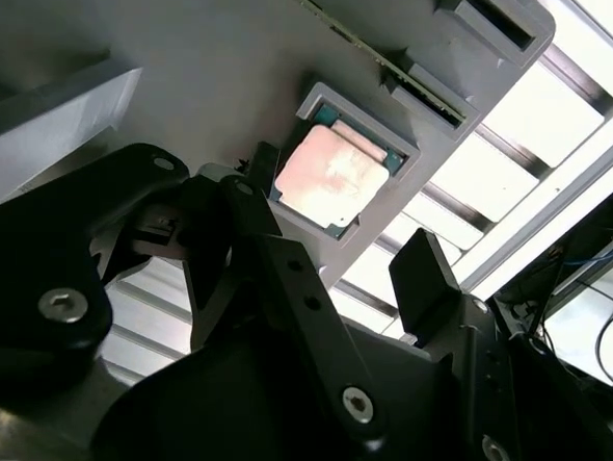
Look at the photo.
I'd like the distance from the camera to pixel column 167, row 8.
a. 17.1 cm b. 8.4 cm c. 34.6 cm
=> a
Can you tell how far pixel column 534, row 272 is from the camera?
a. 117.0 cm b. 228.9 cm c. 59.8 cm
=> a
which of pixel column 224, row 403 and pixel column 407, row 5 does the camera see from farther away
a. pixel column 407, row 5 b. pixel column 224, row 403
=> a
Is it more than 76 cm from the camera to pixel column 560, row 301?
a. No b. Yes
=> b
